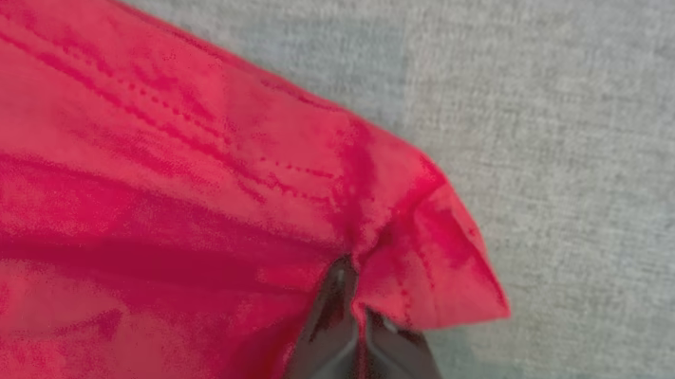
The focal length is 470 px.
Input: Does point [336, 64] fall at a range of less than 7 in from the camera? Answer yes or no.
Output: Yes.
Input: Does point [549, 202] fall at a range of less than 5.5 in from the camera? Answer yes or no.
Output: Yes.
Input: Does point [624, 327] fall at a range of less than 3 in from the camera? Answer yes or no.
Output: No.
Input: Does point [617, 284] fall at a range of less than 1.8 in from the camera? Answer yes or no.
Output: No.
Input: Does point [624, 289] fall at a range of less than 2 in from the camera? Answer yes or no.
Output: No.
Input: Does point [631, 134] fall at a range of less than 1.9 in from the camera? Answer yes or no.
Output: No.
